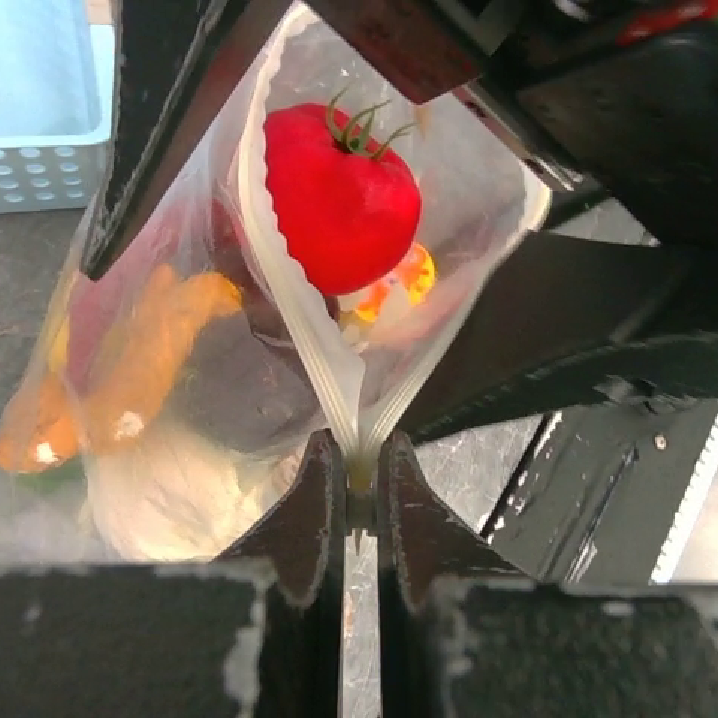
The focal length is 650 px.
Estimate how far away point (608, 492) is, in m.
0.43
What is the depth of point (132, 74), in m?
0.10
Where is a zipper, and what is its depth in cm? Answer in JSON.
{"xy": [305, 329], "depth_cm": 14.7}
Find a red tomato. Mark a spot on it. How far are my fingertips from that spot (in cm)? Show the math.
Where the fingertips would meet: at (365, 442), depth: about 14.9 cm
Red tomato: at (340, 195), depth: about 22.5 cm
Forward = object depth - fingertip depth = 22.5 - 14.9 = 7.6 cm
Right of the fingertips: about -1.0 cm
Down from the fingertips: about -7.6 cm
Straight-line distance = sqrt(forward^2 + right^2 + down^2) = sqrt(7.6^2 + (-1.0)^2 + (-7.6)^2) = 10.8 cm
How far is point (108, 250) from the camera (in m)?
0.14
